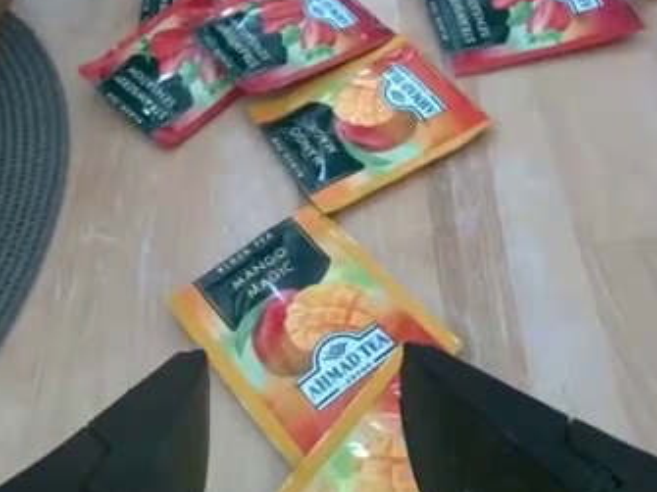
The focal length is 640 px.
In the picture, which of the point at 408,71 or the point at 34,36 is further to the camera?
the point at 34,36

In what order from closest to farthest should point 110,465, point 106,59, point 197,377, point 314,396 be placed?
point 110,465 < point 197,377 < point 314,396 < point 106,59

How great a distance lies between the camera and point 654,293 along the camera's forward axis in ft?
0.695

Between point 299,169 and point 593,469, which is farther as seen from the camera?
point 299,169

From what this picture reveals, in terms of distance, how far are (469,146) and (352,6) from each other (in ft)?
0.301

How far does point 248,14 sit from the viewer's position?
0.290 metres

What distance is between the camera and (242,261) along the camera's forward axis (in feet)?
0.740

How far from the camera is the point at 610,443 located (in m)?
0.073

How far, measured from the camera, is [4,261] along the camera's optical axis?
236 mm

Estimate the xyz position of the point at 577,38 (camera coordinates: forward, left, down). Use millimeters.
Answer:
(271, -99, -84)

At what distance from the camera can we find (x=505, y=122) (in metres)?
0.254

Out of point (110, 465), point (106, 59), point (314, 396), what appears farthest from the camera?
point (106, 59)

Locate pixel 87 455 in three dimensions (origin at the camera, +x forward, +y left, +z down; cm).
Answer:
(6.5, 2.6, 2.2)

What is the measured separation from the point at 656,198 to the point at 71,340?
20.8 centimetres

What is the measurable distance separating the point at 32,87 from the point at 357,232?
17.7 cm

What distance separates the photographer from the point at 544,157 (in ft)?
0.800

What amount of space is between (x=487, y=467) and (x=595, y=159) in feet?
0.618

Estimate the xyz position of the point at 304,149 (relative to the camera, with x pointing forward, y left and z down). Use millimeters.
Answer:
(251, 10, -38)

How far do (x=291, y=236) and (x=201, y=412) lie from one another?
0.144 metres

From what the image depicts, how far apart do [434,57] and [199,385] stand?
22.3 centimetres

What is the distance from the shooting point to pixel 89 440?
68mm

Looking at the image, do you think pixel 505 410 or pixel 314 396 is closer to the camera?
pixel 505 410

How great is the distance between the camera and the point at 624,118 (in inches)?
9.87
